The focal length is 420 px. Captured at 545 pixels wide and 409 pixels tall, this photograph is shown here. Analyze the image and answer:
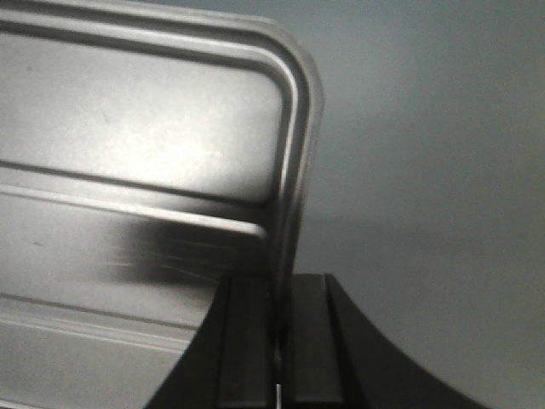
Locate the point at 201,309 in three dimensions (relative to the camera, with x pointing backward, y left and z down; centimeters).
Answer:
(-13.3, 2.3, 3.8)

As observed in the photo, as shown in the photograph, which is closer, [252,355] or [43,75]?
[252,355]

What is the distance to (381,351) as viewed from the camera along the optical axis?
78 millimetres

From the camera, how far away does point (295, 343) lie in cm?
8.9

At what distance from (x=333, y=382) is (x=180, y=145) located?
0.247 feet

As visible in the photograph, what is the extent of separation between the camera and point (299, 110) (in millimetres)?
112

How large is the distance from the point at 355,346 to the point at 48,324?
0.356 ft

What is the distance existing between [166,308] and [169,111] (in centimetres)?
6.2

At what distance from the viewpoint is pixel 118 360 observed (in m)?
0.141

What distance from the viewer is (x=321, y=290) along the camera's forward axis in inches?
4.14

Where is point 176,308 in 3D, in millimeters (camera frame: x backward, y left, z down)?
(-134, 31, 38)

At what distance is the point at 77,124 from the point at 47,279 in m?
0.051

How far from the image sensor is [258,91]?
0.115m

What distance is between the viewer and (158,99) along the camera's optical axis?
0.390 ft

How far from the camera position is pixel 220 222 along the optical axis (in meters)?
0.124

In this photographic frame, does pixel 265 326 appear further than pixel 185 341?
No

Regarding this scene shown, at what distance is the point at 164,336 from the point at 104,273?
2.8 centimetres

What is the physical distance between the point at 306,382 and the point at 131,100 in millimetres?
87

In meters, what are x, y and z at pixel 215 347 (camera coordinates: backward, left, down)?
(-0.083, 0.011, 0.031)

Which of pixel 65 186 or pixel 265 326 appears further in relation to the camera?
pixel 65 186

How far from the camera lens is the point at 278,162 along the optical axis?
119mm
